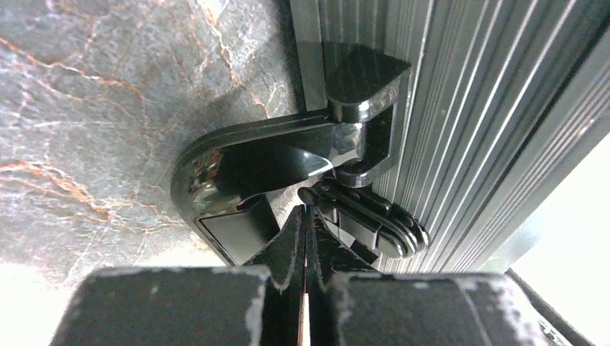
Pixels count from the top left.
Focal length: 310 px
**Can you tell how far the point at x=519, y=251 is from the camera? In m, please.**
around 0.108 m

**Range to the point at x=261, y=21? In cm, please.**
around 9.6 cm

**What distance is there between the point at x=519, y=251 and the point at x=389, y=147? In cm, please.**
around 6.3 cm

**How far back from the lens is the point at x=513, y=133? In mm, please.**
around 67 mm

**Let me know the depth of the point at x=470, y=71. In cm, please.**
around 6.4 cm

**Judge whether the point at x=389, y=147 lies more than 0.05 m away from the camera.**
yes

